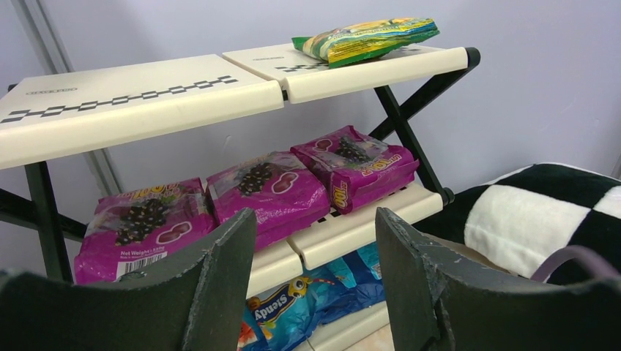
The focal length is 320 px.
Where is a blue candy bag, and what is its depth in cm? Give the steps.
Pixel: (288, 308)
Opposite edges: (261, 328), (343, 285)
Size in the image = √((343 - 261)² + (328 - 285)²) = 93 px
True size ≈ 14.4 cm
Depth = focal length × true size / size in the image = 320 × 14.4 / 93 = 49.5 cm
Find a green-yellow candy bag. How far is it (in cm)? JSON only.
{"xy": [365, 40], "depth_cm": 31.1}
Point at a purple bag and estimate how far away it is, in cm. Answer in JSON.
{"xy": [363, 167], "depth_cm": 43.8}
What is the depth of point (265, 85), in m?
0.26
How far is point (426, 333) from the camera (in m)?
0.09
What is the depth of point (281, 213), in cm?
36.1
